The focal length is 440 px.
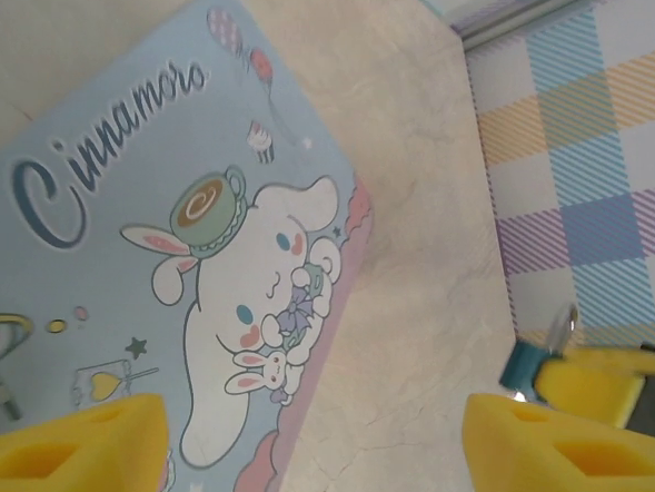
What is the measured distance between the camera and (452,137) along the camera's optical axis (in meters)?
0.56

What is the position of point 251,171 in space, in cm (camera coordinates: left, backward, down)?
(2.8, -16.3, -2.8)

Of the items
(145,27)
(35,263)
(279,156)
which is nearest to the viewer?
(35,263)

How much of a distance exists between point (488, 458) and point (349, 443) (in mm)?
237

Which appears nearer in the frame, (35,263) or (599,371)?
(35,263)

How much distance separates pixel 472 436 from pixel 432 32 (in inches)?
23.01

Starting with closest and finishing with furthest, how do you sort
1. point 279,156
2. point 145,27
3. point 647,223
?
point 279,156, point 145,27, point 647,223

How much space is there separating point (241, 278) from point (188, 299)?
0.075ft

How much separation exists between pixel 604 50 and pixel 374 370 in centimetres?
58.1

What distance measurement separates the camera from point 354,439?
30.3 centimetres

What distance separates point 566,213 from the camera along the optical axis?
0.65 m

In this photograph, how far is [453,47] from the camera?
632 mm

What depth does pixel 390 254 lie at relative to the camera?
1.272 feet

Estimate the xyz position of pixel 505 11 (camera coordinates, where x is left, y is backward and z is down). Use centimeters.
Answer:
(-26.5, -66.1, -35.0)

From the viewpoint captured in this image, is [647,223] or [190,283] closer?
[190,283]

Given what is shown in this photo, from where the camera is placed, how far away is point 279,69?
0.19 meters

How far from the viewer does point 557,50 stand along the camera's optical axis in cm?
65.4

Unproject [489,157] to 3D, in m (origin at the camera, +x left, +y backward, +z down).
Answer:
(-0.262, -0.715, -0.143)

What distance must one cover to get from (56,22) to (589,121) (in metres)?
0.67

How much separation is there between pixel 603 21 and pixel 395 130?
0.41m

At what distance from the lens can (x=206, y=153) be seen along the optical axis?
14.7 centimetres

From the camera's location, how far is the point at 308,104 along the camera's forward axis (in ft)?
0.65

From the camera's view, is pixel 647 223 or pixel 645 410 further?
pixel 647 223
